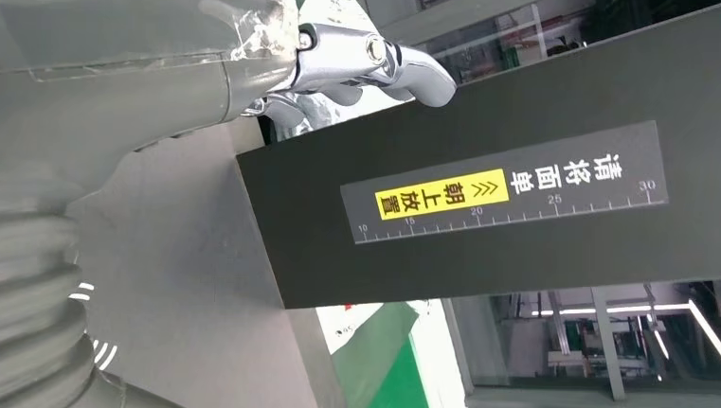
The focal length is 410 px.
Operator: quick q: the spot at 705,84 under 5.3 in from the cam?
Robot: No.
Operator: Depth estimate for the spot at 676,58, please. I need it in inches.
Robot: 8.2
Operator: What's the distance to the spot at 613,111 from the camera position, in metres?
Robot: 0.224
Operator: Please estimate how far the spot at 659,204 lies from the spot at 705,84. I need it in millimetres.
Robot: 64
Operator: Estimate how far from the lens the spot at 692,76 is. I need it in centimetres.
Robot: 20.7
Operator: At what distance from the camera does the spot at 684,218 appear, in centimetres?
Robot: 22.4
